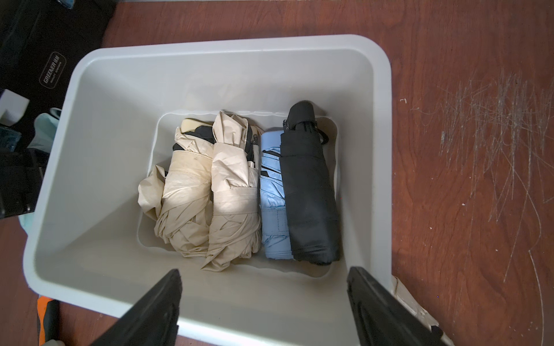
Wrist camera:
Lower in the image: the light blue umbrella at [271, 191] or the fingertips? In the image, the fingertips appear lower than the light blue umbrella at [271, 191].
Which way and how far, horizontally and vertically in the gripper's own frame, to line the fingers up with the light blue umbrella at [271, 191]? It's 0.002 m right and 0.042 m down.
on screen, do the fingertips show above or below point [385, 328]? The fingertips appear above point [385, 328] in the image.
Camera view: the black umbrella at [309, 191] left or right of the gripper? My answer: right.
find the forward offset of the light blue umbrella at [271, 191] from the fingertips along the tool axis Around 0.144 m to go.
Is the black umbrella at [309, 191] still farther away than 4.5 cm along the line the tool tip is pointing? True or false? True.
